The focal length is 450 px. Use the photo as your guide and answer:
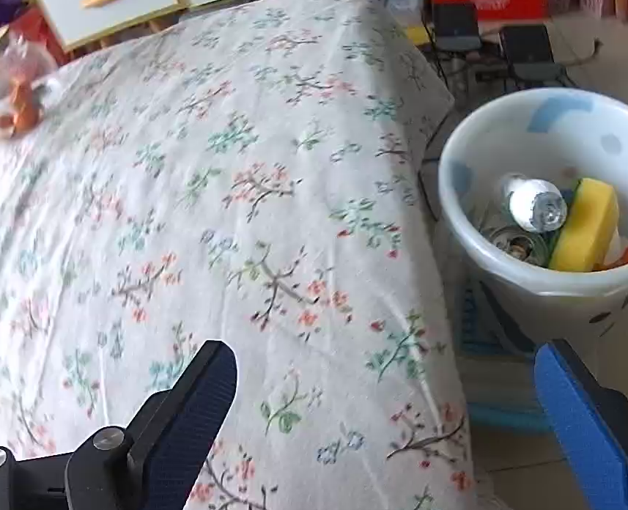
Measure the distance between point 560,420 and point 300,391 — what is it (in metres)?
0.15

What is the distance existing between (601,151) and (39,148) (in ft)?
1.93

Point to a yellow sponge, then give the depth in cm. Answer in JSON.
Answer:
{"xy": [586, 224], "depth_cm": 26.1}

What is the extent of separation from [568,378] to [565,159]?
342 mm

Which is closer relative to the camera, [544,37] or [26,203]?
[26,203]

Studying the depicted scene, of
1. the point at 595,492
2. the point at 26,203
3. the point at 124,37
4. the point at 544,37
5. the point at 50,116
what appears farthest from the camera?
the point at 124,37

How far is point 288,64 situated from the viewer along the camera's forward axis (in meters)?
0.40

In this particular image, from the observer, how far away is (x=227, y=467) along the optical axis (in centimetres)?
21.1

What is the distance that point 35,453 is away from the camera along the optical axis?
0.24 meters

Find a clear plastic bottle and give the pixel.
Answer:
(535, 204)

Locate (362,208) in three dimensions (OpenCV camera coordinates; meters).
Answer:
(0.030, -0.029, 0.284)

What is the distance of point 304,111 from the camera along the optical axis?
35.5 centimetres

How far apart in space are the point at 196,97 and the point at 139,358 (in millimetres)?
262

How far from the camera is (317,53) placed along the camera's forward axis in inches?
15.80

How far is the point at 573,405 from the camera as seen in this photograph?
3.27 inches

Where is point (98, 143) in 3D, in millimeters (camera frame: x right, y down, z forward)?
(-227, -110, 422)

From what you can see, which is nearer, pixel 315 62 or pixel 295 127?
pixel 295 127

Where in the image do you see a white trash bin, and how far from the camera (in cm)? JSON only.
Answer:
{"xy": [568, 122], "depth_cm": 32.7}

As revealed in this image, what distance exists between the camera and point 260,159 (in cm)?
33.6

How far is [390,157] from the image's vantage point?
30.5 cm
